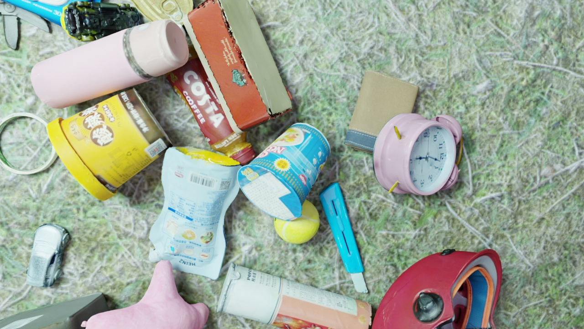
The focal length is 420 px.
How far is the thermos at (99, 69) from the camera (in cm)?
53.3
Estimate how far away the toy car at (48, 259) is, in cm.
58.7
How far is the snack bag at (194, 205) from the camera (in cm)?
58.4
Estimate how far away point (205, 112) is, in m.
0.55
